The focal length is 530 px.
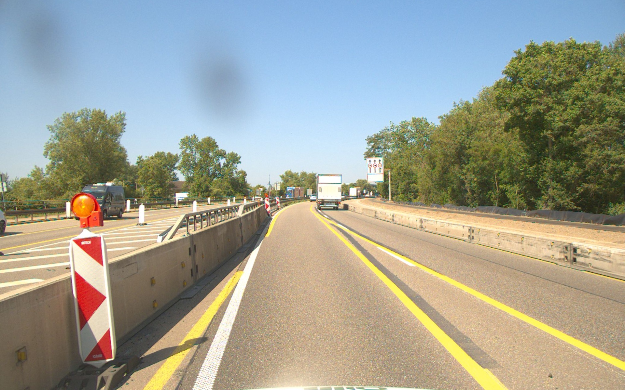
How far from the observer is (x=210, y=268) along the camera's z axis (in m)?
10.1

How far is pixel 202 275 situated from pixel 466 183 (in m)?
40.7

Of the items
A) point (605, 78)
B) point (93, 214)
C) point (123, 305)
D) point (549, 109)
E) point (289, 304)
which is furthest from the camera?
point (93, 214)

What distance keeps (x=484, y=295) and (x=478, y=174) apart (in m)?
37.1

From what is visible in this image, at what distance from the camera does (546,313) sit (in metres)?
6.86

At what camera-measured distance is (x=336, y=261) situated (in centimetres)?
1232

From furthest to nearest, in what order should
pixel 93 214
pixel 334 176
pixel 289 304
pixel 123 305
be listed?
pixel 334 176
pixel 93 214
pixel 289 304
pixel 123 305

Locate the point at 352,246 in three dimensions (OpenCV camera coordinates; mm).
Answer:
(1034, 1576, 15779)

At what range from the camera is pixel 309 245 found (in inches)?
631

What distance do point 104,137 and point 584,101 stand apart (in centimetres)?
5310

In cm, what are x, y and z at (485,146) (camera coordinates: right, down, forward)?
(1321, -340, 4131)

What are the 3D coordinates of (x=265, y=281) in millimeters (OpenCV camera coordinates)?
(-939, 1534, 9407)

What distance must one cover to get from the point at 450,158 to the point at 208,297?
4309cm

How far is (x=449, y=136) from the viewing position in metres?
48.6

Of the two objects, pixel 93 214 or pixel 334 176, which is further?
pixel 334 176

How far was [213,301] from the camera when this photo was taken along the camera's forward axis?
7719mm

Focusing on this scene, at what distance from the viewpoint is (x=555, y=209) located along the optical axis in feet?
117

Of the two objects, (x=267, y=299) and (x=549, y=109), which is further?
(x=549, y=109)

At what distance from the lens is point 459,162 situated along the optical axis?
48557mm

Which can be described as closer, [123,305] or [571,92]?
[123,305]

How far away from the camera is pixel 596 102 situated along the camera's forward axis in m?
29.3

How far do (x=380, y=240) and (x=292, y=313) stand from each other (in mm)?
11676

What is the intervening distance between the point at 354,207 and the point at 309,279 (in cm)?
3676
